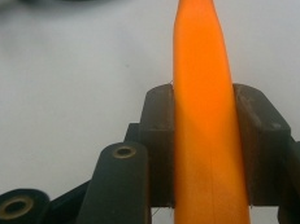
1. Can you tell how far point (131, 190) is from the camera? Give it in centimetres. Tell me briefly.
Maybe 6.1 centimeters.
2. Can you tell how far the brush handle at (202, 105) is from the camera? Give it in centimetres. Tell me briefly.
Maybe 9.1 centimeters.
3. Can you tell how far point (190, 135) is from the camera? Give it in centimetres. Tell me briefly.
Maybe 8.8 centimeters.
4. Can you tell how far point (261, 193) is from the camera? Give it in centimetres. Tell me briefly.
Maybe 8.0 centimeters.
